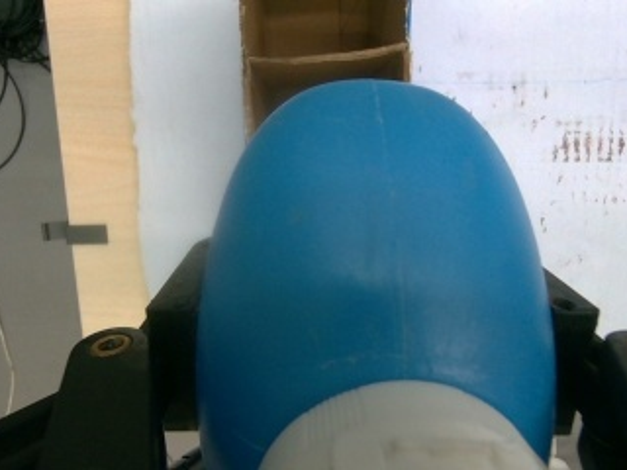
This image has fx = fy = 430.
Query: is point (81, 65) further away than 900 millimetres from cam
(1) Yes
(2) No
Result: 2
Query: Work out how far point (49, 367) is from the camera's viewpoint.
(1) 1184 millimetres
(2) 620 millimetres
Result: 1
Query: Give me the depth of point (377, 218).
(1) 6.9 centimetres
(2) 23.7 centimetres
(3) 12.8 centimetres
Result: 1
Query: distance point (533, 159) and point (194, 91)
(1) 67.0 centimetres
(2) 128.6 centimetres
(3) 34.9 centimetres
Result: 3
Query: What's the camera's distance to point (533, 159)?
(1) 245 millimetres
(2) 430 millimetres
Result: 2
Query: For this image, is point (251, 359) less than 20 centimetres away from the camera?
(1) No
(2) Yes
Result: 2
